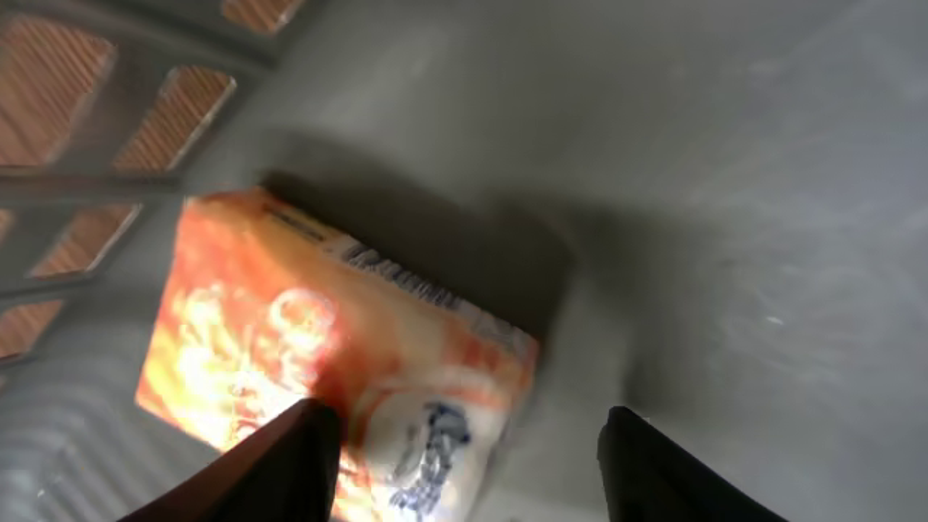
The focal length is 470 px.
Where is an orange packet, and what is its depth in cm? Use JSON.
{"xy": [276, 326], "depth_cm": 8.9}
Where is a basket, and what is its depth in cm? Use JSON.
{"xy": [87, 189], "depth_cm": 8.7}
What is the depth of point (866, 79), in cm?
8.2
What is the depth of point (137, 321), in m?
0.13
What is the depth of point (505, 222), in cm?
10.2
